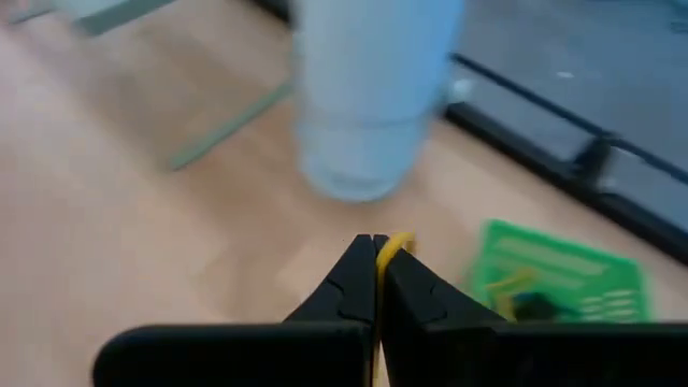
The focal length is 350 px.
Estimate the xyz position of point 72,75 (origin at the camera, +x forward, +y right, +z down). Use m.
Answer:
(0.377, -0.295, -0.127)

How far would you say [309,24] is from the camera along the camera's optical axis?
0.208 metres

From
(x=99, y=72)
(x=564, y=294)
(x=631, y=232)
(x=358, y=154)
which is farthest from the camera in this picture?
(x=99, y=72)

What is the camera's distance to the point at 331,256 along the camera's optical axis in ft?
0.963

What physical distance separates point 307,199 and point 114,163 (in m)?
0.185

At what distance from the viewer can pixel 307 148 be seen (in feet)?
1.065

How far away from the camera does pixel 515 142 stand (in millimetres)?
350

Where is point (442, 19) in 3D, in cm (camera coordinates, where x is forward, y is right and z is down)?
(19.6, 5.6, -9.7)

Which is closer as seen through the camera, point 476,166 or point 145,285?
point 145,285

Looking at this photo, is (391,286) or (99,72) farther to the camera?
(99,72)

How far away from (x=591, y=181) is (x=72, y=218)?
462 mm

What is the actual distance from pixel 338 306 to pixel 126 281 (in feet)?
0.894

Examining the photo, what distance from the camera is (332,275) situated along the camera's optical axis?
0.076 m

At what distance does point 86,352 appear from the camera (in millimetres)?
244

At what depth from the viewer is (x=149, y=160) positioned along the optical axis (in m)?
0.330

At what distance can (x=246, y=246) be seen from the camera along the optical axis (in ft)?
0.961

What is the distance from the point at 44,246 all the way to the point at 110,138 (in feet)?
0.377
